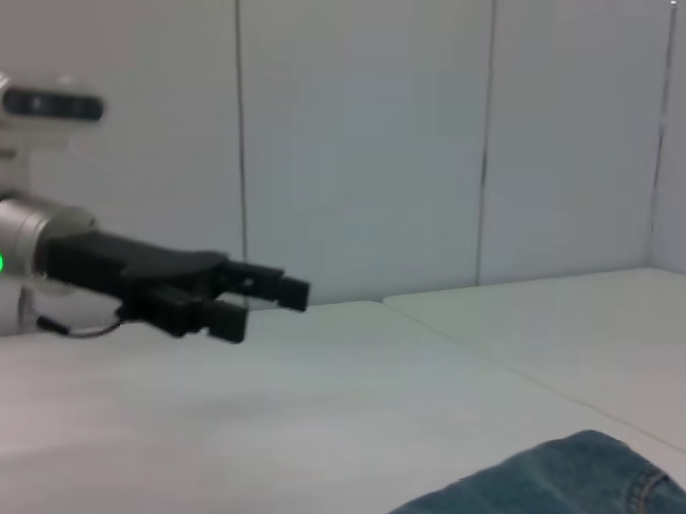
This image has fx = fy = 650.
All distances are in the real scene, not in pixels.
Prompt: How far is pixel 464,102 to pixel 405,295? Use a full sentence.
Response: The distance separating pixel 464,102 and pixel 405,295 is roughly 12 in.

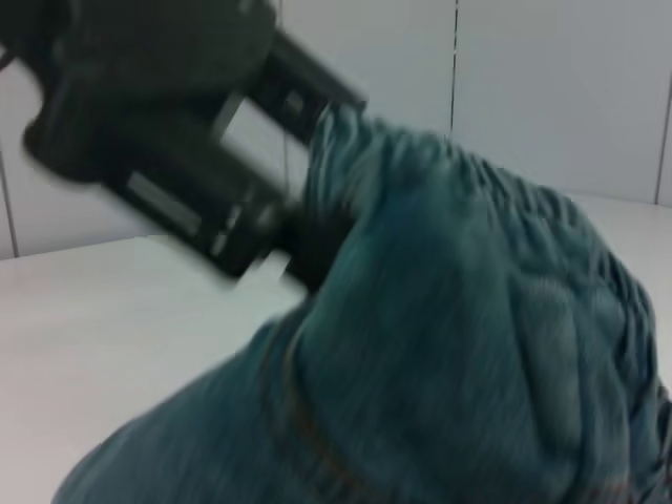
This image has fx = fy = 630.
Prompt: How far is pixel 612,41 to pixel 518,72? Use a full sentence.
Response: The distance separating pixel 612,41 and pixel 518,72 is roughly 7 in.

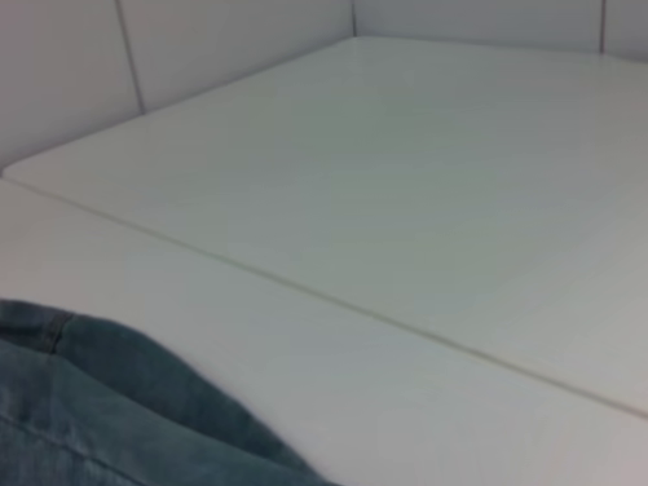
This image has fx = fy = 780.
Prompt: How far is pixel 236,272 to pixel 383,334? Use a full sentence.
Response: The distance separating pixel 236,272 and pixel 383,334 is roughly 6 in.

